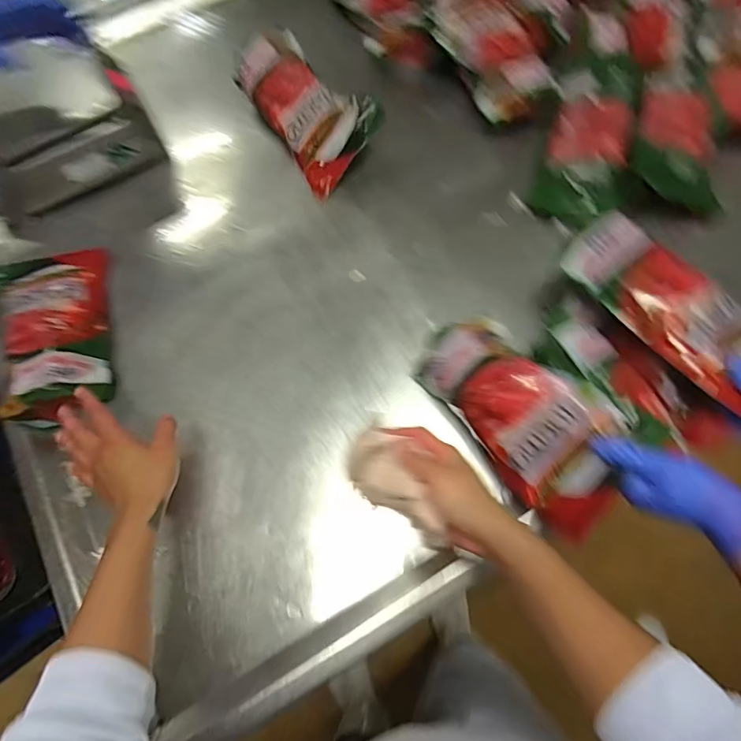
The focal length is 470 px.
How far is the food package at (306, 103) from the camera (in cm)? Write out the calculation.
Edge pixels: (241, 52), (362, 151)
Physical size ≈ 24.2 cm
Size in the image = √((362 − 241)² + (151 − 52)²) = 156 px
Depth = focal length × physical size / size in the image = 470 × 24.2 / 156 = 72.9 cm
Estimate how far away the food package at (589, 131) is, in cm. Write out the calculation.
Edge pixels: (623, 55), (573, 230)
Physical size ≈ 27.2 cm
Size in the image = √((623 − 573)² + (230 − 55)²) = 182 px
Depth = focal length × physical size / size in the image = 470 × 27.2 / 182 = 70.2 cm
